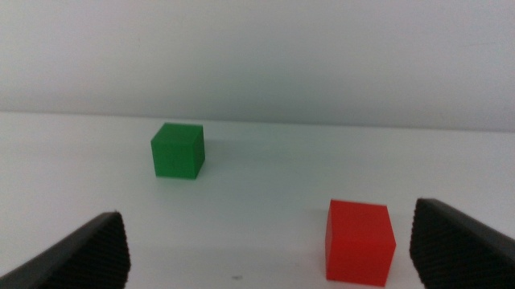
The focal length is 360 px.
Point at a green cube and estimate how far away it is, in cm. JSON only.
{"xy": [178, 150], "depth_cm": 42.5}
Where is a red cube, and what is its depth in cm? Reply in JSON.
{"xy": [360, 242], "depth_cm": 28.8}
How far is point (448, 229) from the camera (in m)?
0.096
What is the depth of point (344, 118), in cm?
63.6
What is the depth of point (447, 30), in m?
0.552
